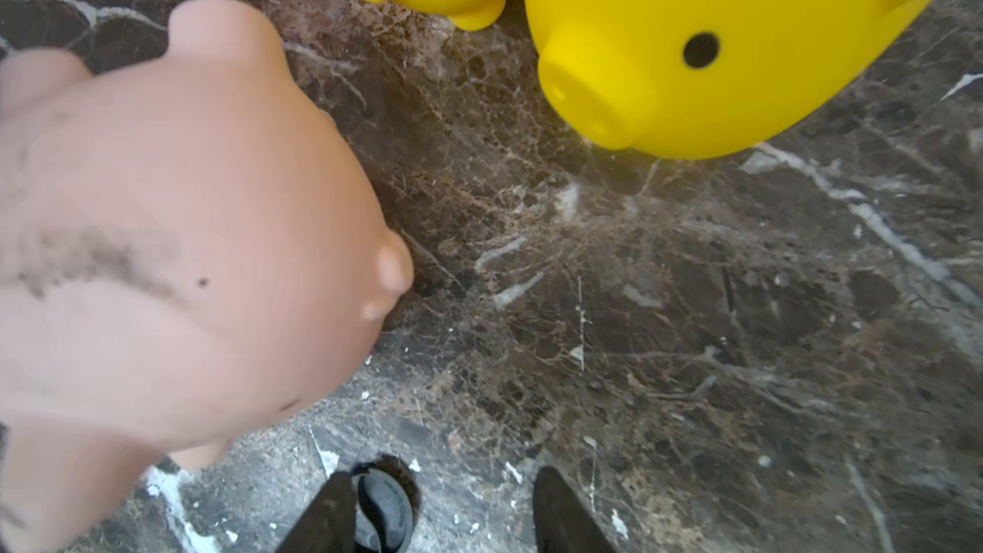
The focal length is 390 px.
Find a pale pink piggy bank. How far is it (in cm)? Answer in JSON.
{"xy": [160, 265], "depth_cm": 7.6}
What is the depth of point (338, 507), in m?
0.082
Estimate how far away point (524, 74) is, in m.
0.171
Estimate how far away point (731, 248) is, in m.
0.151
